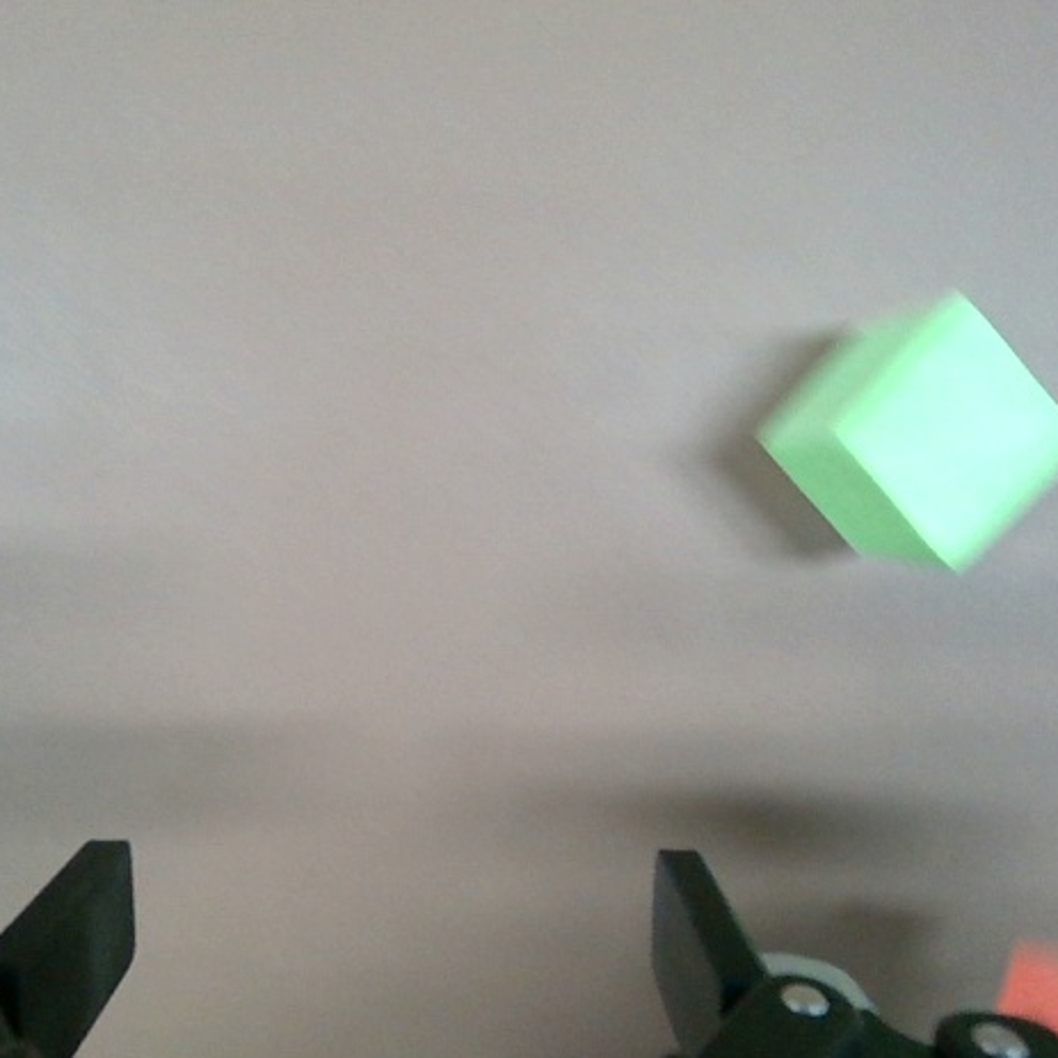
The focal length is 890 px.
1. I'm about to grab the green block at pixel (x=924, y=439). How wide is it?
79 millimetres
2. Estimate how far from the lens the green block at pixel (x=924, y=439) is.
267 millimetres
